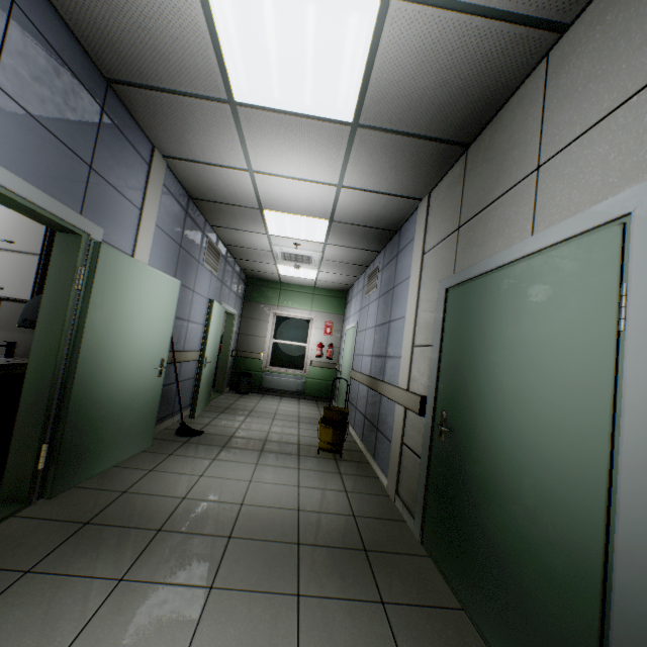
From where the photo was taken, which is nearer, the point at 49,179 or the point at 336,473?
the point at 49,179

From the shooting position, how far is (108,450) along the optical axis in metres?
3.07

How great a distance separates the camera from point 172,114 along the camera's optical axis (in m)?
2.84

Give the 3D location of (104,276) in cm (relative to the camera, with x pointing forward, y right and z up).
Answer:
(271, -184, 39)

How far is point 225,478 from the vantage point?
331 centimetres

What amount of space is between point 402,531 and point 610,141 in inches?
116

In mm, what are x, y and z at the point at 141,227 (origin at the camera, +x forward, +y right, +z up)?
(3322, -1874, 981)

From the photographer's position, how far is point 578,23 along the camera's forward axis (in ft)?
5.50

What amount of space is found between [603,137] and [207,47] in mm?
2338

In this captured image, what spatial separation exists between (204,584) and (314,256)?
527 cm

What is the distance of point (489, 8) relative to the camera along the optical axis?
5.56 feet

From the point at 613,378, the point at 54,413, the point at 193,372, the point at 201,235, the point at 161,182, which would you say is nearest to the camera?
the point at 613,378

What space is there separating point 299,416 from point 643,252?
6397 mm

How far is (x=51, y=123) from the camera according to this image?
6.95ft

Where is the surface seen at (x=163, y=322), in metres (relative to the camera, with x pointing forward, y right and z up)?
(3.76, -1.86, 0.01)

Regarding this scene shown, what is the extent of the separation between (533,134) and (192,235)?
434 centimetres

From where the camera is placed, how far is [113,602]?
5.45 ft

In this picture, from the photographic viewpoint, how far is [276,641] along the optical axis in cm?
156

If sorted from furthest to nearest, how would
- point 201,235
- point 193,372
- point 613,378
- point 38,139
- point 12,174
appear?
point 193,372 > point 201,235 > point 38,139 > point 12,174 > point 613,378

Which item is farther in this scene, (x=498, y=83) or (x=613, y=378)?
(x=498, y=83)

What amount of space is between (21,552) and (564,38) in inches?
168

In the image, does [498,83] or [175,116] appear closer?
[498,83]

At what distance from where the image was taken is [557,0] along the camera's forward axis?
1607 millimetres
